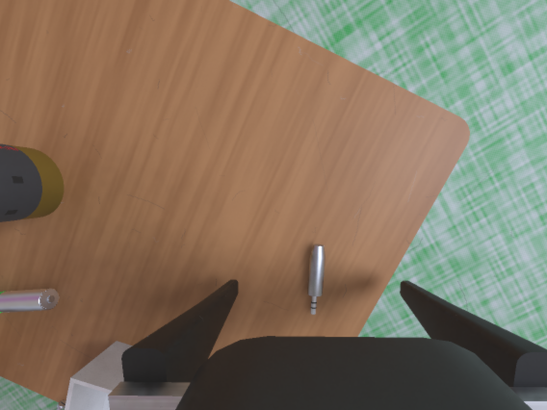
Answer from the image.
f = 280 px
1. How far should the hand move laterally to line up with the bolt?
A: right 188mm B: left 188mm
B
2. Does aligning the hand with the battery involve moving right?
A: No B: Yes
A
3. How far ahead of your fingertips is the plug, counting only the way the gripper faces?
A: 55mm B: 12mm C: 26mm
B
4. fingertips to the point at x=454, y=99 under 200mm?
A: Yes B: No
A
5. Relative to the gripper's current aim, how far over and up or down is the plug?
left 1mm, up 4mm
